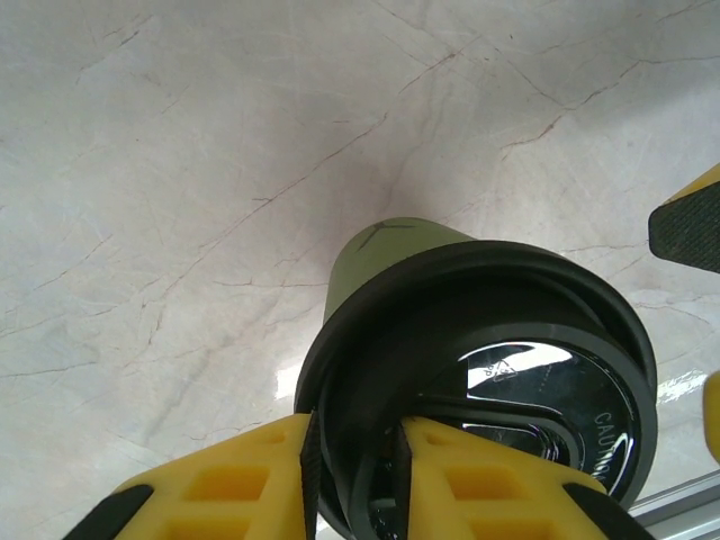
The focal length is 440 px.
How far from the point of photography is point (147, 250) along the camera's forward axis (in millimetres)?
193

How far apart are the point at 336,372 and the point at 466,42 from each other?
15.0 centimetres

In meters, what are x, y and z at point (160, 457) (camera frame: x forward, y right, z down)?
(0.228, -0.100, 0.097)

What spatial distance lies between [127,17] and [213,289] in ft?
0.370

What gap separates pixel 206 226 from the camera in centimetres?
19.3

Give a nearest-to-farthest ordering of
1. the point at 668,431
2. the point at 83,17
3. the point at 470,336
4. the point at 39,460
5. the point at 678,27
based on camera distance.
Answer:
the point at 470,336
the point at 83,17
the point at 678,27
the point at 39,460
the point at 668,431

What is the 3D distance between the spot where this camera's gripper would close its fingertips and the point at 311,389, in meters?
0.015

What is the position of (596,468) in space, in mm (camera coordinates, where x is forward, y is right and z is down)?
(99, 55, 45)

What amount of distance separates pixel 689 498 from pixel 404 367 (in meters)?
0.301

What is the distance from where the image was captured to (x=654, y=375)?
0.099 m

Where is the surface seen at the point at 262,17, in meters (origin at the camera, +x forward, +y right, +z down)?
(0.169, -0.035, -0.098)

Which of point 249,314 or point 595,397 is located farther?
point 249,314

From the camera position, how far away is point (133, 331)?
0.205 meters

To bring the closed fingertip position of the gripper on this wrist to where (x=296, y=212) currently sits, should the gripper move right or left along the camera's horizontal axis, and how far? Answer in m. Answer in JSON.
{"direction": "left", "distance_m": 0.026}

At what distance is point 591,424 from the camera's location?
95 mm

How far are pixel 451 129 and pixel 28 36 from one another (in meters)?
0.168

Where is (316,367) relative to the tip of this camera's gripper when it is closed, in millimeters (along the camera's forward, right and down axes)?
(4, -9, -14)

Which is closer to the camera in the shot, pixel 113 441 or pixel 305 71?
pixel 305 71

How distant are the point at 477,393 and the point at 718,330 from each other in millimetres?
224

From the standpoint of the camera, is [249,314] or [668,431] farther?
[668,431]

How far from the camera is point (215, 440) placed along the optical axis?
0.747 ft

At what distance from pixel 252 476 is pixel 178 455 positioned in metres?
0.186

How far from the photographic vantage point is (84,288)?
196mm

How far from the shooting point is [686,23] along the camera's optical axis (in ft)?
0.605

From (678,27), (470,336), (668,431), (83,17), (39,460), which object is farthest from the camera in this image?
(668,431)

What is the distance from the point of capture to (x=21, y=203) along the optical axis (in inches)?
7.18

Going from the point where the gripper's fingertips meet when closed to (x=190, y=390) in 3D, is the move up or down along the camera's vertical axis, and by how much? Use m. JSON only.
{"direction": "down", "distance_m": 0.024}
